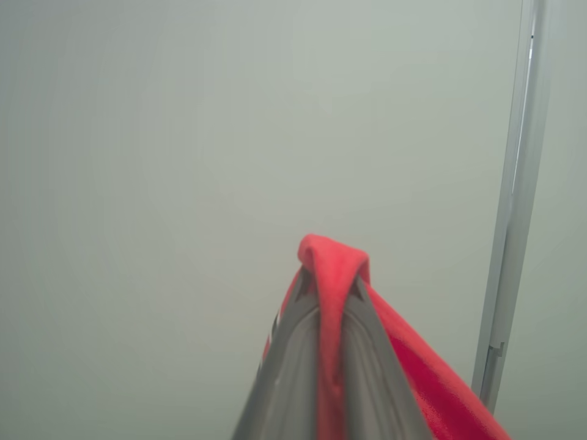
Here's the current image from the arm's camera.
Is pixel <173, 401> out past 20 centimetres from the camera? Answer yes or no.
yes
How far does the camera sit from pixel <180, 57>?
51.2 centimetres
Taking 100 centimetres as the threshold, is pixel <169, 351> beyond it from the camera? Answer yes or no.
no
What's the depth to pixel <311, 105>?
52.0 centimetres
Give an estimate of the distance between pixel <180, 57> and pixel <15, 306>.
50.2 centimetres
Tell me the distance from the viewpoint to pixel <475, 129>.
52.3 centimetres
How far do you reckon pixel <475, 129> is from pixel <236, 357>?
61.3 centimetres
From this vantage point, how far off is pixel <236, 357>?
56.0 centimetres
